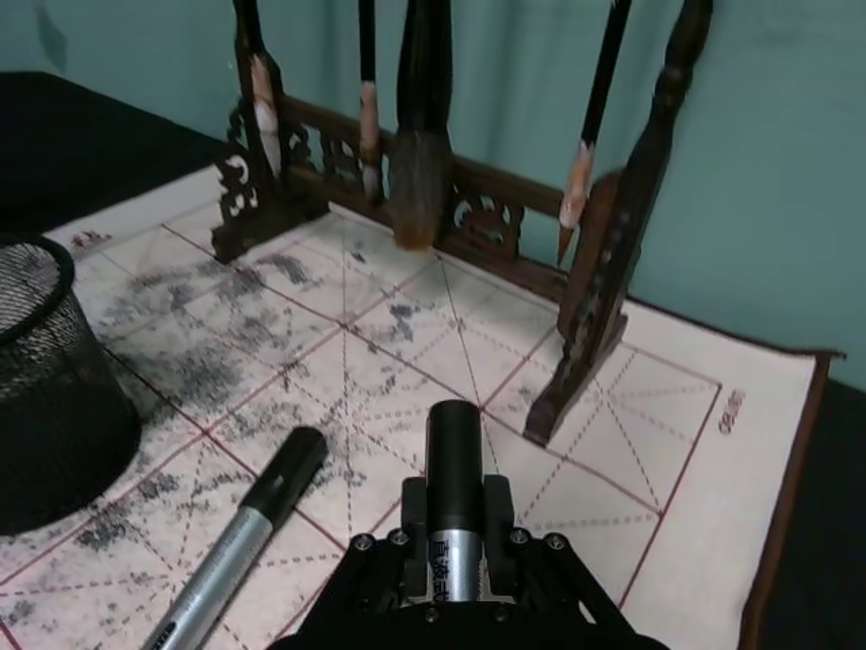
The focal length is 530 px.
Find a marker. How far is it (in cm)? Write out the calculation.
Position in the image: (275, 493)
Edges: (222, 534), (257, 557)
Size in pixels = √((257 − 222)² + (557 − 534)²) = 42 px
True size ≈ 1.7 cm
Depth = focal length × true size / size in pixels = 530 × 1.7 / 42 = 21.5 cm
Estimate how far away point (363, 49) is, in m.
0.26
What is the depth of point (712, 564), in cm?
22.2
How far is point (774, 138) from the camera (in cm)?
27.3
